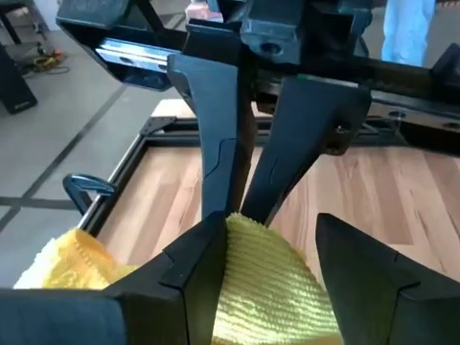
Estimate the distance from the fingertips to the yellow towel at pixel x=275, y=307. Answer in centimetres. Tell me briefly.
About 2.6 cm straight-line.
